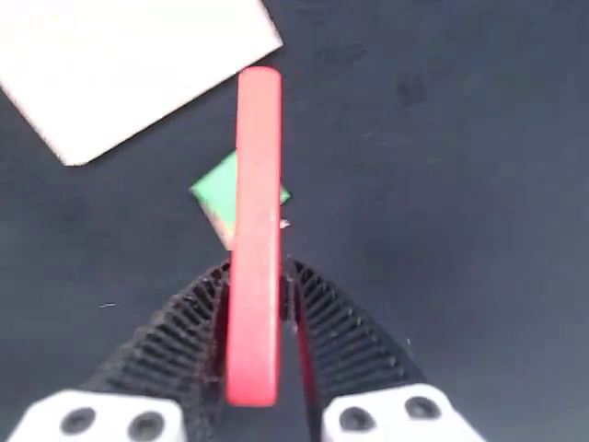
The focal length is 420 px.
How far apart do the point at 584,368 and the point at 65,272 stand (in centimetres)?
44.3

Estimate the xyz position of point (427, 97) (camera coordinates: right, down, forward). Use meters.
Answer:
(0.084, -0.071, 0.255)

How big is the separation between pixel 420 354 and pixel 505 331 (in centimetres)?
7.8

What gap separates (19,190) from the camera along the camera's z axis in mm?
213

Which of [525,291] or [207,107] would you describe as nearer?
[207,107]

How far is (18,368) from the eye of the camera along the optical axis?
9.57 inches

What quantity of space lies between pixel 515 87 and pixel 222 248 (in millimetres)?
213

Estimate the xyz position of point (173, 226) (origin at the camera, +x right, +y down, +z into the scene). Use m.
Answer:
(-0.066, 0.007, 0.239)

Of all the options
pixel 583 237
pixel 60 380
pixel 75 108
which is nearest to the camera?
pixel 75 108

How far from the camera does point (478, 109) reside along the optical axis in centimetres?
26.7

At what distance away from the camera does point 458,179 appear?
0.921 ft

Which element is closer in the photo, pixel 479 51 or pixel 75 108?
pixel 75 108

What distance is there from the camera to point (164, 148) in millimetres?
224

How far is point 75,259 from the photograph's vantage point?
0.759 feet

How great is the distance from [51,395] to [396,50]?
290 millimetres

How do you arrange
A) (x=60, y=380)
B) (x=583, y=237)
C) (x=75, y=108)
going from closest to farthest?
(x=75, y=108) < (x=60, y=380) < (x=583, y=237)

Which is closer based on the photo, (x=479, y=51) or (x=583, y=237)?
(x=479, y=51)

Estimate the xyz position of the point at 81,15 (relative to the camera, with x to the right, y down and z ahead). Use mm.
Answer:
(-96, -92, 194)

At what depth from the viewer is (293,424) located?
31.3cm

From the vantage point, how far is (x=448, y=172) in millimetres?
277

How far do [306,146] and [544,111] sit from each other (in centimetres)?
16.8

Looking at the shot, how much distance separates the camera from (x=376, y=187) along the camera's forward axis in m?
0.266

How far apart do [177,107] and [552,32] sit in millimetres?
237
